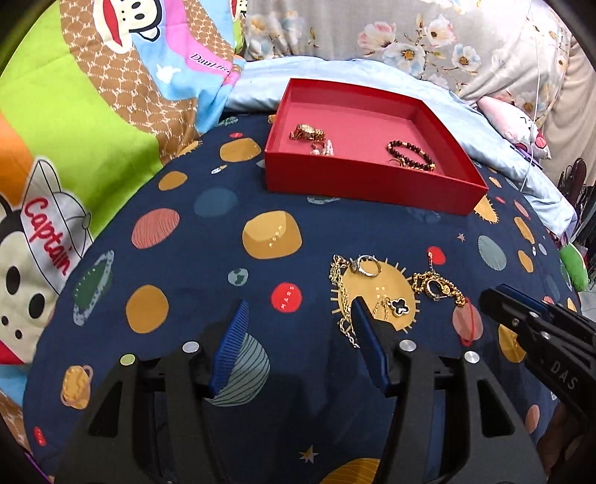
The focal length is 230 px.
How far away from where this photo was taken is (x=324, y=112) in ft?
1.08

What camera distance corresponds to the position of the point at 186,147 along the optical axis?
286 mm

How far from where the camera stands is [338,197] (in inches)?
8.47

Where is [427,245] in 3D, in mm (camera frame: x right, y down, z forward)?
(118, 3, 186)

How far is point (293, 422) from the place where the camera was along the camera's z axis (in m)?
0.10

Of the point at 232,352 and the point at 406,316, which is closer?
the point at 232,352

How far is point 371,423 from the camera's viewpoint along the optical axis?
0.09m

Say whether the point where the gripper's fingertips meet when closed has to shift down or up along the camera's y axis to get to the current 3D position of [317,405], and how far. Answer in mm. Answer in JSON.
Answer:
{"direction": "down", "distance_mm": 55}

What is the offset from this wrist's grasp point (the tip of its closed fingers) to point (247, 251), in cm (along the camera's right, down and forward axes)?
(-3.7, -2.8, 3.5)

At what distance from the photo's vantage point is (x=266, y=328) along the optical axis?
130 millimetres

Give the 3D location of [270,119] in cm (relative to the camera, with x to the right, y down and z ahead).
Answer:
(-4.8, -21.3, 35.6)

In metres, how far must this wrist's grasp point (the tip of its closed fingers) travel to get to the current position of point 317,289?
0.03

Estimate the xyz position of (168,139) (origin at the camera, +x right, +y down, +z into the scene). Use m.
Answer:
(-0.180, -0.142, 0.258)

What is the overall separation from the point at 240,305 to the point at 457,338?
15.3 cm

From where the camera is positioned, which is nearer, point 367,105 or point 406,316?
point 406,316

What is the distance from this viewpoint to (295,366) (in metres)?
0.12

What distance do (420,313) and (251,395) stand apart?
0.12m

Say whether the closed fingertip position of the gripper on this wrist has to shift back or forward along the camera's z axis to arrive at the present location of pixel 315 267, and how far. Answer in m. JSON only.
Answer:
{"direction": "forward", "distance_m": 0.032}

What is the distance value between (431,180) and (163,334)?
25.1 cm

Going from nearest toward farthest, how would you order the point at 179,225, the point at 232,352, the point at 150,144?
the point at 232,352 → the point at 179,225 → the point at 150,144

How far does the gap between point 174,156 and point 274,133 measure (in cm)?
15.8

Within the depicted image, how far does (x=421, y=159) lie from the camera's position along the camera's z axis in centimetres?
27.7

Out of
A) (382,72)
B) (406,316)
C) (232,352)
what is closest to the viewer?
(232,352)

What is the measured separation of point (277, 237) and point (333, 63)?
105.9 centimetres

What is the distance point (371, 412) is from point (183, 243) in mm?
178

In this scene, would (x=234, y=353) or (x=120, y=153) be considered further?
(x=120, y=153)

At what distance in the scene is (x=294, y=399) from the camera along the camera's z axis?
0.10 metres
